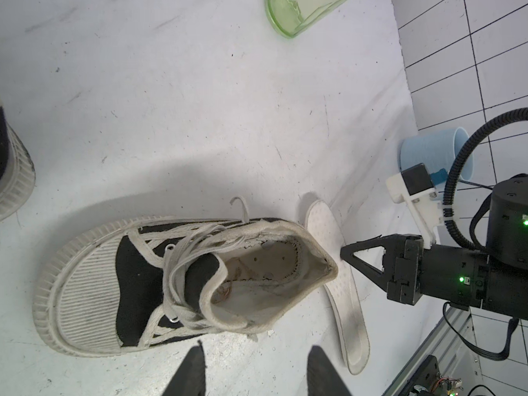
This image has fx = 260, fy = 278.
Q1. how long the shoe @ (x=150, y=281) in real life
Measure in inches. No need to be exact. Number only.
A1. 9

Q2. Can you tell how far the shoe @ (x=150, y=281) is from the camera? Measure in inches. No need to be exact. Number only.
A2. 8

